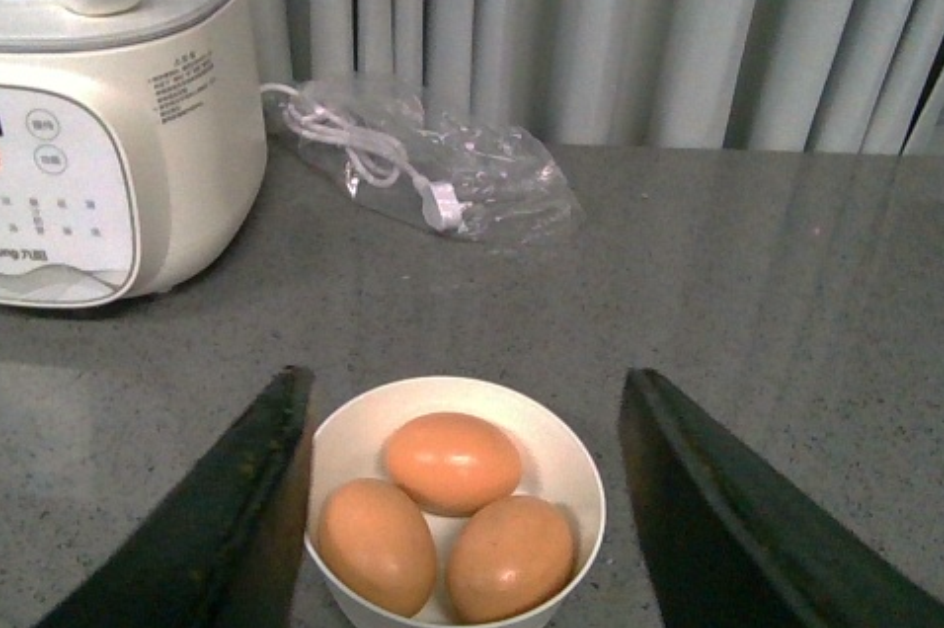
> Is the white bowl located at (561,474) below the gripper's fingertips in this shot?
yes
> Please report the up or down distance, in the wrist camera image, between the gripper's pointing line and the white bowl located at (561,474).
down 0.18 m
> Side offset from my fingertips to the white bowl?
right 0.06 m
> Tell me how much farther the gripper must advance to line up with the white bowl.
roughly 0.15 m
